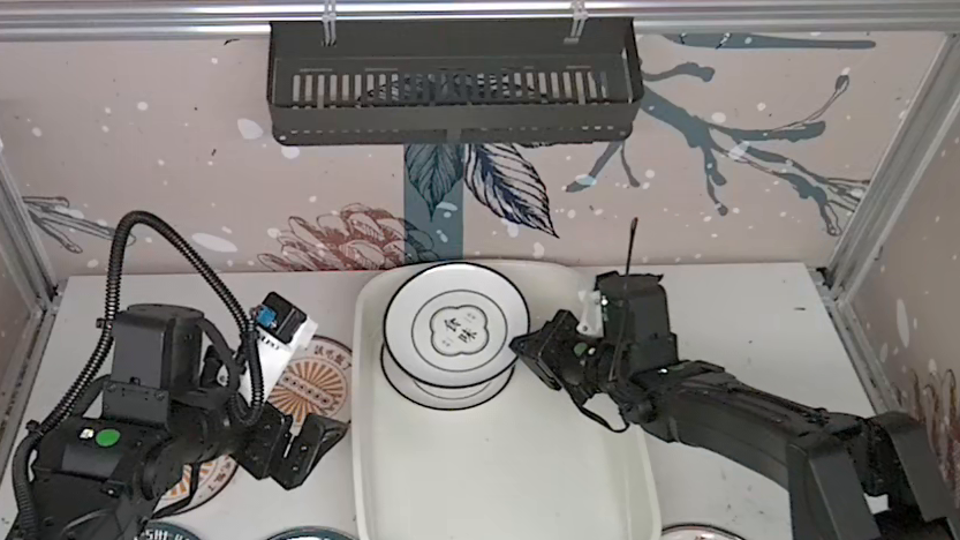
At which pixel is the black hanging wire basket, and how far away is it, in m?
(327, 83), 0.956 m
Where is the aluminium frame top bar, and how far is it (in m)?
(858, 12), 0.940 m
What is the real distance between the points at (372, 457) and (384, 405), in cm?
8.2
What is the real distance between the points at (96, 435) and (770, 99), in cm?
91.6
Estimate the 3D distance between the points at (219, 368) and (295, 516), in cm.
32.2
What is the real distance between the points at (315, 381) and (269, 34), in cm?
43.4
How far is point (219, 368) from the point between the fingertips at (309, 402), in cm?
10.7
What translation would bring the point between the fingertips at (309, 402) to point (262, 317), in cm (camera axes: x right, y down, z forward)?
-2.4, -7.5, -12.7
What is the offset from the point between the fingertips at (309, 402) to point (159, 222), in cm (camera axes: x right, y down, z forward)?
-10.0, -14.8, -14.9
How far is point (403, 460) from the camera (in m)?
1.033
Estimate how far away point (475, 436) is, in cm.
105.6
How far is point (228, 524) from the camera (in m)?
0.984
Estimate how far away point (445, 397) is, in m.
1.084
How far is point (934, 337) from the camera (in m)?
1.100
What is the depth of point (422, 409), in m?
1.068
